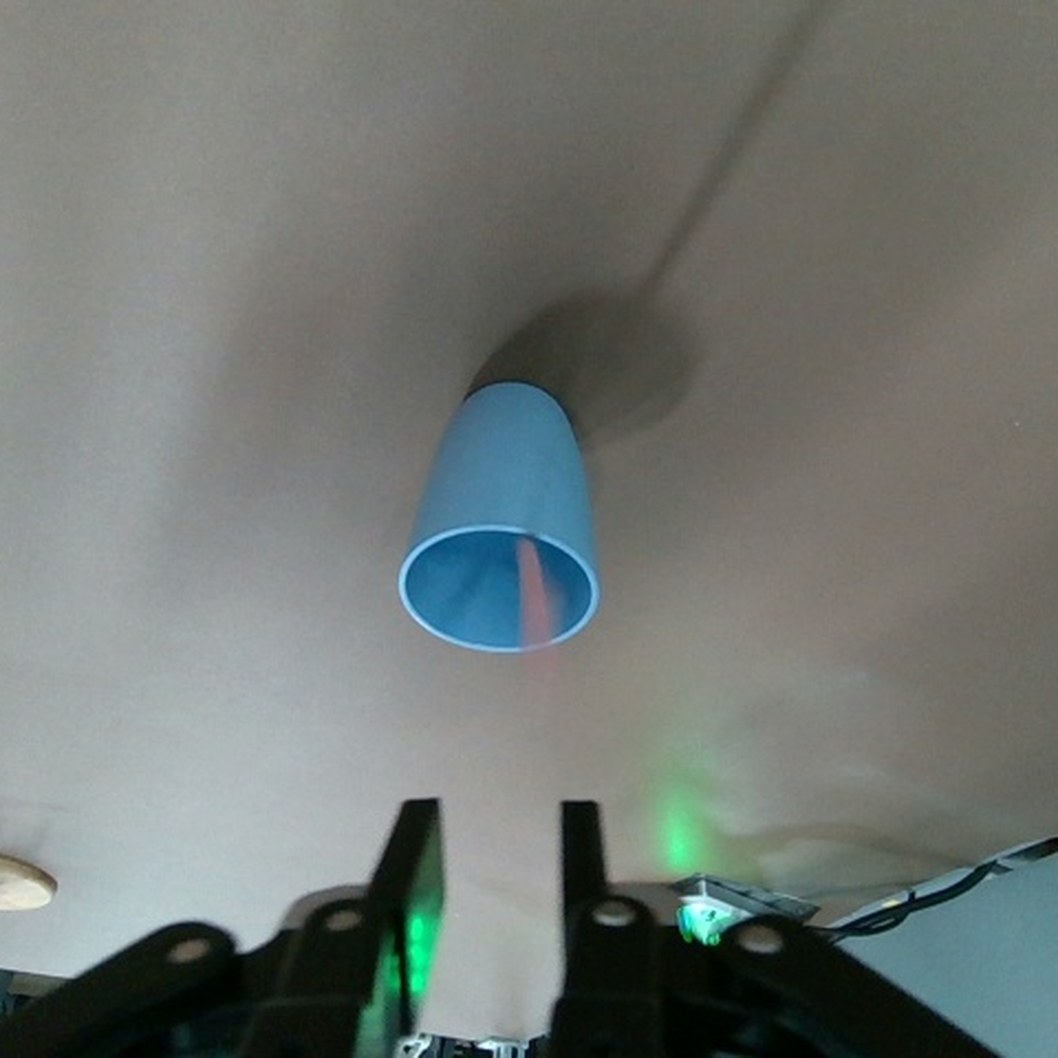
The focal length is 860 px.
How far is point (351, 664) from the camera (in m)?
0.551
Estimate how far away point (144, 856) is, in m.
0.804
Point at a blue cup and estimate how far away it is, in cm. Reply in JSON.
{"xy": [510, 472], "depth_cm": 32.1}
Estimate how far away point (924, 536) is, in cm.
45.3
